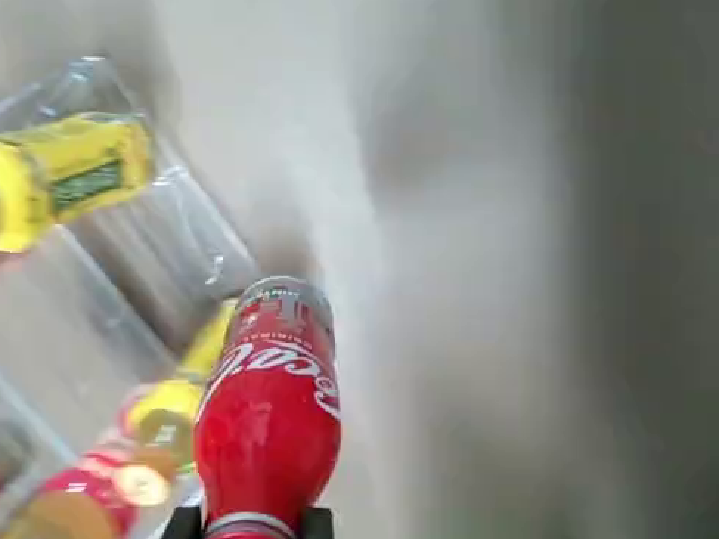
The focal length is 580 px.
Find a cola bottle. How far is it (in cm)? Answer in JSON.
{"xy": [266, 445], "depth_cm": 16.3}
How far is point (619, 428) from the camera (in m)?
0.468
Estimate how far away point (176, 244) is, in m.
0.492
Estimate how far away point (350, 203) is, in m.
0.439
